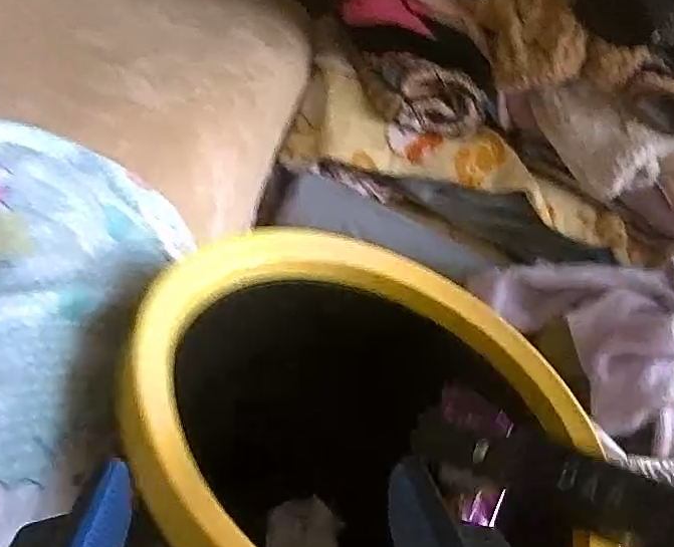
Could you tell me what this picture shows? A round container with a yellow rim and a dark interior sits among piles of fabric and clothing, with blue-tipped gripper fingers at the bottom edge.
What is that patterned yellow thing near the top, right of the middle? It is a piece of yellow fabric with an orange print.
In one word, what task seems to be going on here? Tidying
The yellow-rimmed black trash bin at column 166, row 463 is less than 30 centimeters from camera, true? Yes.
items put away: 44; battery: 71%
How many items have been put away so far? 44 items
